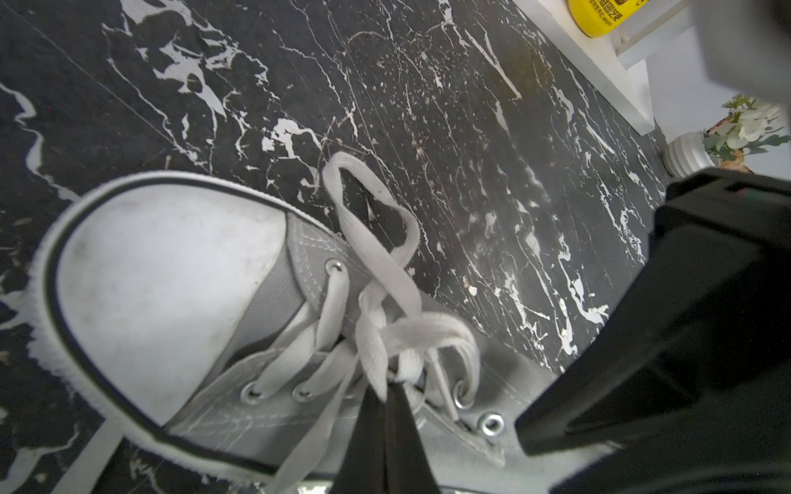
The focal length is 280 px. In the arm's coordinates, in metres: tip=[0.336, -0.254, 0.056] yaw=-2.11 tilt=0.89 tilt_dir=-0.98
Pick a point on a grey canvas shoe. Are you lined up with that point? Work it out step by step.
Grey canvas shoe: pixel (223, 325)
Going straight down, the gripper lands at: (343, 378)
Error right in the picture ≈ -0.053 m
Error up in the picture ≈ 0.022 m
Picture right, in the arm's axes = (cos(yaw), sin(yaw)) = (cos(-2.11), sin(-2.11)) = (-0.513, -0.858)
Picture up, in the arm's axes = (-sin(yaw), cos(yaw)) = (0.858, -0.513)
Move = error right * picture right + error up * picture up = -0.053 * (-0.513, -0.858) + 0.022 * (0.858, -0.513) = (0.046, 0.034) m
New position = tip + move = (0.336, -0.254) + (0.046, 0.034) = (0.382, -0.220) m
Distance to move = sqrt(0.046^2 + 0.034^2) = 0.057 m
Lined up (within 0.02 m)? 0.057 >= 0.02, so no
